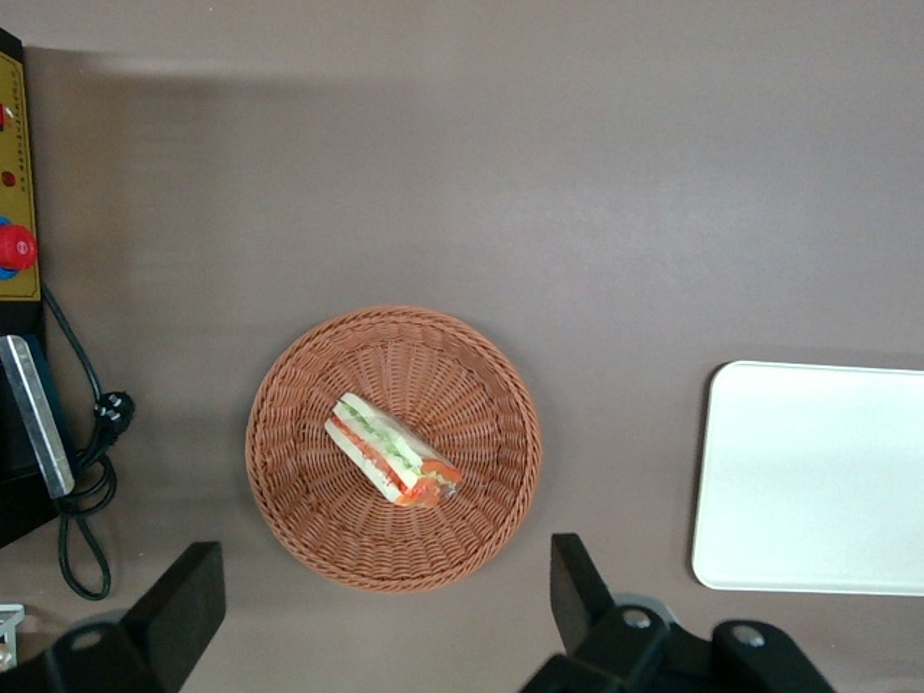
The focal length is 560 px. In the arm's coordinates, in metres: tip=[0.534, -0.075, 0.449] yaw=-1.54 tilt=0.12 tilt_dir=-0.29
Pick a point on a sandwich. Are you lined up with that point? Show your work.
Sandwich: at (390, 451)
Going straight down, the gripper lands at: (437, 380)
Gap right in the picture ~ -0.043 m
Gap up in the picture ~ -0.055 m
Picture right, in the arm's axes = (cos(yaw), sin(yaw)) = (cos(-1.54), sin(-1.54)) = (0.031, -1.000)
Picture up, in the arm's axes = (-sin(yaw), cos(yaw)) = (1.000, 0.031)
Move = gap right * picture right + gap up * picture up = -0.043 * (0.031, -1.000) + (-0.055) * (1.000, 0.031) = (-0.056, 0.041) m
New position = tip + move = (0.534, -0.075) + (-0.056, 0.041) = (0.478, -0.034) m
Length of the move = sqrt((-0.056)**2 + 0.041**2) = 0.069 m
Lined up (within 0.02 m)? 0.069 >= 0.02, so no
